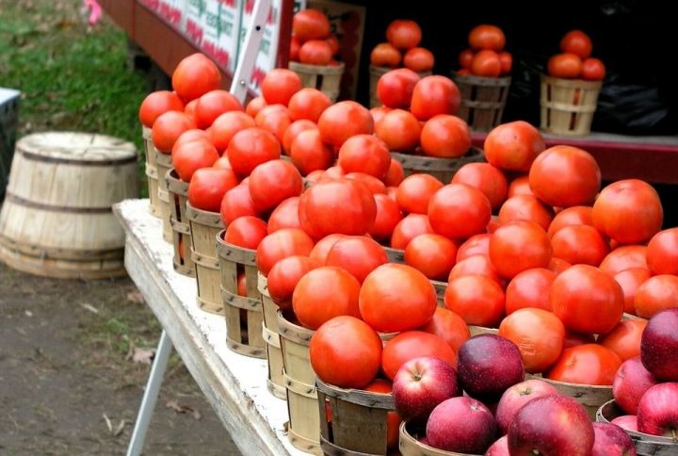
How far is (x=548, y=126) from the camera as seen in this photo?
495 cm

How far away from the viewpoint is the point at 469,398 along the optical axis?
1.62 m

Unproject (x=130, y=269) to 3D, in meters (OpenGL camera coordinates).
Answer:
(-0.68, -0.14, -3.53)

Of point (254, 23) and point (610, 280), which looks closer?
point (610, 280)

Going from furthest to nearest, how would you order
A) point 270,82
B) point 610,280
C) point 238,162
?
point 270,82, point 238,162, point 610,280

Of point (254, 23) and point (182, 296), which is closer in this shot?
point (182, 296)

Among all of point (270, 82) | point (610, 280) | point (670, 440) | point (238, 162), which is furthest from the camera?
point (270, 82)

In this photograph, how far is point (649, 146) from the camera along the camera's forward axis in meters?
4.90

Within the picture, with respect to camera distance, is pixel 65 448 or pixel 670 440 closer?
pixel 670 440

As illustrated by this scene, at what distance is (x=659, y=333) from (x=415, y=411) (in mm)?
383

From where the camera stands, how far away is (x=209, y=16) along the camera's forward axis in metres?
6.04

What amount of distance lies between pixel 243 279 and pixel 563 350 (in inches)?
36.4

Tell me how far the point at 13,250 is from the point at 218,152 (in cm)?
343

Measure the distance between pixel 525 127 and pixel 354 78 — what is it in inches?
90.0

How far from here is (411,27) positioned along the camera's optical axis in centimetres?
480

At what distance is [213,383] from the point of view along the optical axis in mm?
2529

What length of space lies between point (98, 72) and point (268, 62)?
649 cm

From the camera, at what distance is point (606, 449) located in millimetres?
1415

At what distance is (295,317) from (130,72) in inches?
342

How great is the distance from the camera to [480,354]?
1.66 metres

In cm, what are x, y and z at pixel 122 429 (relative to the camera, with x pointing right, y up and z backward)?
(-93, -86, -466)

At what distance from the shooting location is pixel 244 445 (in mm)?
2279

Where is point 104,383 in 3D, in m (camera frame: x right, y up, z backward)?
(-1.09, -0.72, -5.05)
